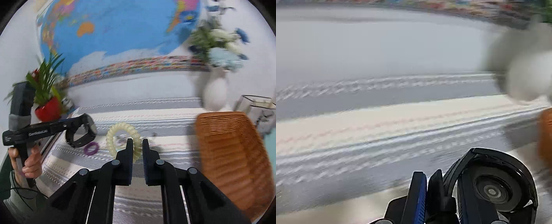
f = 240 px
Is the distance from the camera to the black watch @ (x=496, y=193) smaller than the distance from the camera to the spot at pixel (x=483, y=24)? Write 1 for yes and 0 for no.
1
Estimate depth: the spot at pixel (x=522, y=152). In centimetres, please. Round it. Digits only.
36
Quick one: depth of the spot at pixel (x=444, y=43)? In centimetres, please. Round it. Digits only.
42
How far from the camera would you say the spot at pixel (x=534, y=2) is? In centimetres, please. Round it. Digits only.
34
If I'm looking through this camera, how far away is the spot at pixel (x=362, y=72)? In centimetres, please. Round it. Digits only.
39
